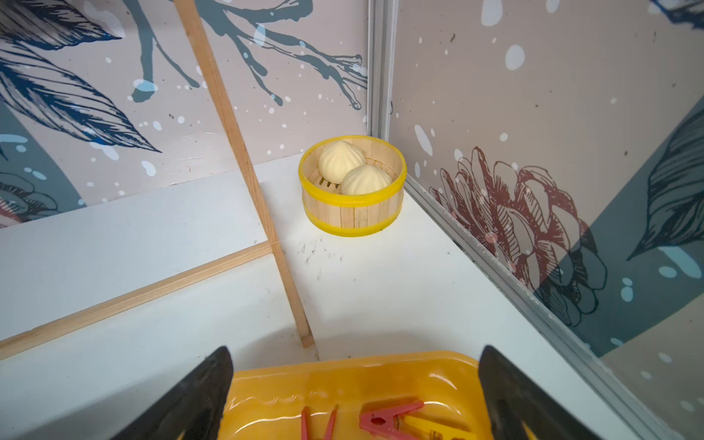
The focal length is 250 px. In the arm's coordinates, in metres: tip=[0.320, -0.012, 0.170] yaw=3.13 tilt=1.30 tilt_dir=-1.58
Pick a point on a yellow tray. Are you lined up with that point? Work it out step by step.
Yellow tray: at (342, 377)
Going straight down, the gripper lands: below the image
Offset right in the image ≈ -0.009 m
Offset up in the image ≈ 0.029 m
Image right, in the arm's axes = (cos(yaw), sin(yaw)) = (cos(3.13), sin(3.13)) = (-1.000, 0.012)
Image up, in the arm's axes = (-sin(yaw), cos(yaw)) = (-0.012, -1.000)
Move = offset right · image right + offset up · image up = -0.009 · (-1.000, 0.012) + 0.029 · (-0.012, -1.000) = (0.009, -0.029) m
New position = tip + move = (0.320, -0.012) + (0.009, -0.029) = (0.329, -0.041) m
Length of the move = √(0.009² + (-0.029)²) = 0.030 m
Lined up (within 0.02 m)? 0.030 ≥ 0.02, so no
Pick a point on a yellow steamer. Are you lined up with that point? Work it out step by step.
Yellow steamer: at (352, 190)
Going straight down, the gripper lands: below the image
Offset right in the image ≈ -0.005 m
Offset up in the image ≈ 0.237 m
Image right, in the arm's axes = (cos(yaw), sin(yaw)) = (cos(3.13), sin(3.13)) = (-1.000, 0.012)
Image up, in the arm's axes = (-sin(yaw), cos(yaw)) = (-0.012, -1.000)
Move = offset right · image right + offset up · image up = -0.005 · (-1.000, 0.012) + 0.237 · (-0.012, -1.000) = (0.002, -0.237) m
New position = tip + move = (0.320, -0.012) + (0.002, -0.237) = (0.322, -0.249) m
Length of the move = √(0.002² + (-0.237)²) = 0.237 m
Lined up (within 0.02 m)? 0.237 ≥ 0.02, so no
